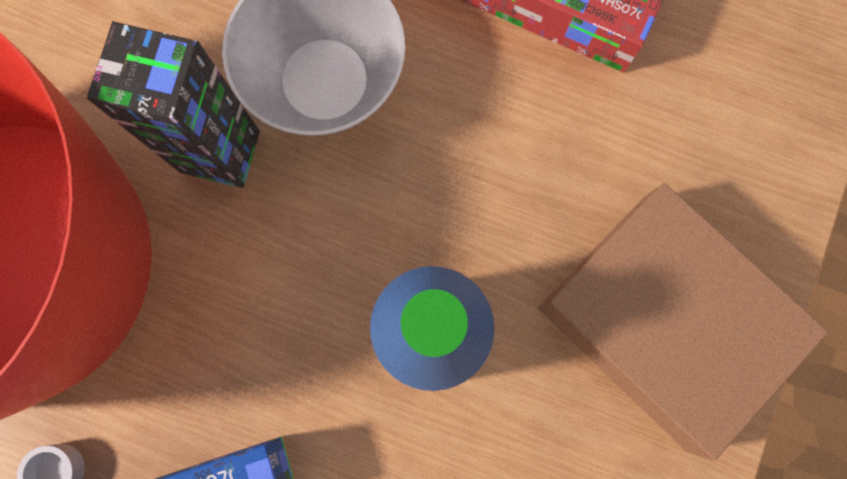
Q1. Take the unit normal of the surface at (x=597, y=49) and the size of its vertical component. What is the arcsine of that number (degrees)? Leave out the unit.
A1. 0

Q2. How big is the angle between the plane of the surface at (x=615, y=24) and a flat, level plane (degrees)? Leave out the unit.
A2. 0

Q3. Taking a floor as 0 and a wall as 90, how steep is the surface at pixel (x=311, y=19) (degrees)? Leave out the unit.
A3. 60

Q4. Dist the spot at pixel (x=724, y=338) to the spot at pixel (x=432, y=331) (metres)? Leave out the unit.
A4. 0.200

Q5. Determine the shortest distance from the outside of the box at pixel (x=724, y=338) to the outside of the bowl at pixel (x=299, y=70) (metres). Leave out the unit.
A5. 0.154

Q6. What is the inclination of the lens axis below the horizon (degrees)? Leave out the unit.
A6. 80

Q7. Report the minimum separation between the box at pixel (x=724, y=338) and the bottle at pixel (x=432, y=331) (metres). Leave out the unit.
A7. 0.040

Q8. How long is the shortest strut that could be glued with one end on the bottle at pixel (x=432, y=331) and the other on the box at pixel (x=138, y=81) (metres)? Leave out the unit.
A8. 0.126

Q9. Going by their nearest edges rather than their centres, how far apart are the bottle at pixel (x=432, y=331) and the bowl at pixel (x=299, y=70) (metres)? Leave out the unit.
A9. 0.100

